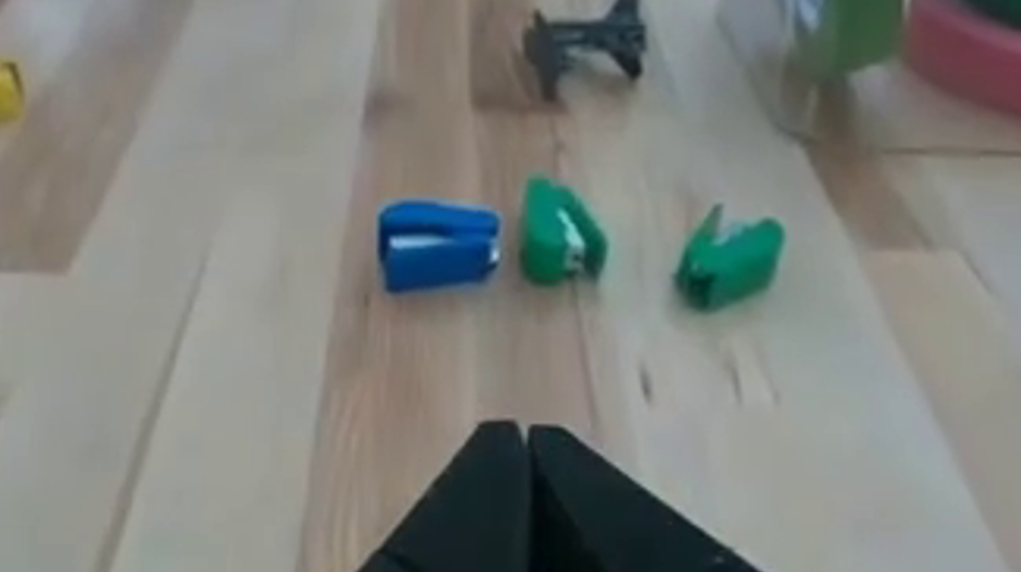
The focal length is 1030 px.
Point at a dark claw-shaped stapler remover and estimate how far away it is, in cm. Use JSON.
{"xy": [585, 42], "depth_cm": 44.0}
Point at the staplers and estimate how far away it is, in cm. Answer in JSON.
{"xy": [557, 237], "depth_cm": 32.6}
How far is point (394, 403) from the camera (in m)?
0.287
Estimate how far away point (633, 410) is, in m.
0.288
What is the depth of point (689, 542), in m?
0.076
